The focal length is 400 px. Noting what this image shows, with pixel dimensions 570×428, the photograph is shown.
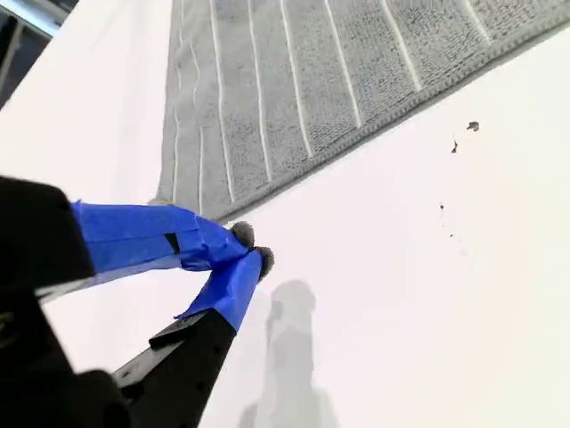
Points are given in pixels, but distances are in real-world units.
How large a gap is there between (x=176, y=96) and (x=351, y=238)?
19.8 cm

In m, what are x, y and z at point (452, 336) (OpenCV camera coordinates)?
(0.048, 0.036, 0.118)

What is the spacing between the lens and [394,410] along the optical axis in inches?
4.81

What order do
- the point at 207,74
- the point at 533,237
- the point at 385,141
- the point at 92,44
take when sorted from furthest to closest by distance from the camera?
the point at 92,44 > the point at 207,74 > the point at 385,141 > the point at 533,237

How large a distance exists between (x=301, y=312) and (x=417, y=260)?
5.0 centimetres

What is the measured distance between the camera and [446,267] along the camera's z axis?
0.125 meters

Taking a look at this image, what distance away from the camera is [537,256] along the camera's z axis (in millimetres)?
110

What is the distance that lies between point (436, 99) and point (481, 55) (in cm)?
1.9

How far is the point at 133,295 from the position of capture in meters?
0.239

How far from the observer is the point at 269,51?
22.6cm

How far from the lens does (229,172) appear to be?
21.5cm

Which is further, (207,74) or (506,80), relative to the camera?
(207,74)

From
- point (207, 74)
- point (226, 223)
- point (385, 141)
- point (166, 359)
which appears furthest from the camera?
point (207, 74)

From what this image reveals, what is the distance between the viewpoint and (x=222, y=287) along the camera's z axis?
11.5 cm

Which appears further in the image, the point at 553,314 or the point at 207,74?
the point at 207,74

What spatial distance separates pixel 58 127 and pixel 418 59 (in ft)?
1.558

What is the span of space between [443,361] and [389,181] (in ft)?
0.207

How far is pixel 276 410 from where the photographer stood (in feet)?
0.491

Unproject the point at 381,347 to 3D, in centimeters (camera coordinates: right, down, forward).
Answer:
(3.0, 4.3, 13.1)

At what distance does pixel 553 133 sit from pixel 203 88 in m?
0.208

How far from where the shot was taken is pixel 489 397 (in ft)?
0.352

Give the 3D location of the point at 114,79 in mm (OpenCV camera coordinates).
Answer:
(-172, -132, 400)

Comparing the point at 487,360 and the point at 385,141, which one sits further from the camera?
the point at 385,141
